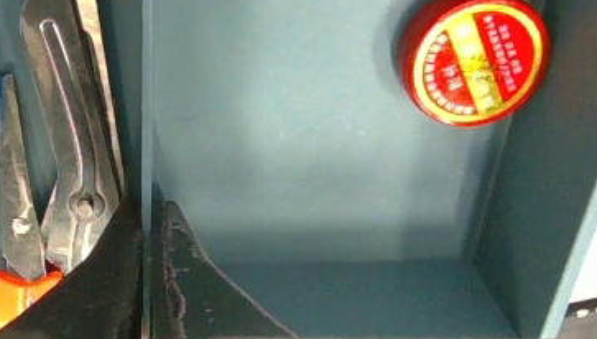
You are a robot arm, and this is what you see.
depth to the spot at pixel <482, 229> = 173 mm.
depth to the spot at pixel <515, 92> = 148 mm.
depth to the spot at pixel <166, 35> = 139 mm.
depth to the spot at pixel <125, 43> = 132 mm.
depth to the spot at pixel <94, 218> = 142 mm.
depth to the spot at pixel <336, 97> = 152 mm.
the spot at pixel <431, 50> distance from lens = 141 mm.
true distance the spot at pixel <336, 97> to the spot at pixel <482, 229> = 48 mm.
